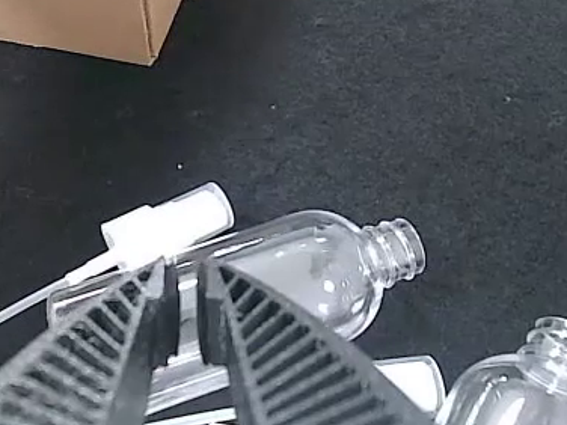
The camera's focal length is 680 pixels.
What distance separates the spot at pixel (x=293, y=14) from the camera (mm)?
287
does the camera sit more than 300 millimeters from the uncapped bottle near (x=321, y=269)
No
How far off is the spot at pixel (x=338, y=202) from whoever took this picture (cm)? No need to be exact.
24
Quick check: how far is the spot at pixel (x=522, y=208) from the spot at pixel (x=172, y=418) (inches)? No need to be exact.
5
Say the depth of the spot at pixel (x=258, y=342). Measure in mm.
112
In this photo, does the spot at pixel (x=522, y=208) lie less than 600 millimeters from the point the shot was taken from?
Yes
